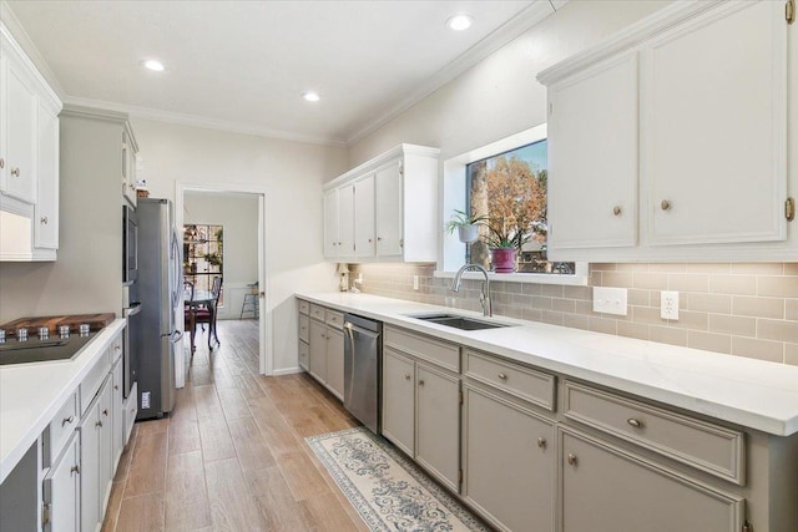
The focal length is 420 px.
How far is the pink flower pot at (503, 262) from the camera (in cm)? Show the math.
Opposite edges: (503, 247), (504, 273)
Physical size ≈ 16.7 cm
Size in the image = √((504 − 503)² + (273 − 247)²) = 26 px
Depth = focal length × physical size / size in the image = 420 × 16.7 / 26 = 269.8 cm
